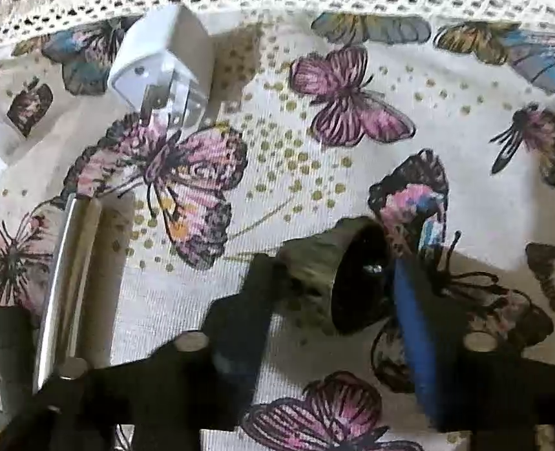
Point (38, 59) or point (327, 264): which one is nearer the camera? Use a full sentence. Of point (38, 59) and point (327, 264), the lower depth value goes to point (327, 264).
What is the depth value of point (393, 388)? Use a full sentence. The range from the camera to point (393, 388) is 11.1 cm.
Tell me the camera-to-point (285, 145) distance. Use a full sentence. Point (285, 145) has a depth from the camera of 14.6 cm.
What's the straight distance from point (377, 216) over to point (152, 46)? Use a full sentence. Measured point to point, point (377, 216) and point (152, 46) are 10.1 cm apart.
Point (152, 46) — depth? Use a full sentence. Point (152, 46) has a depth from the camera of 13.0 cm.
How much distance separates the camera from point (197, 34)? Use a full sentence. The z-distance from the camera to point (197, 34) is 14.3 cm.
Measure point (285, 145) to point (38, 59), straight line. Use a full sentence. The distance separating point (285, 145) and point (38, 59) is roughly 14.7 cm.
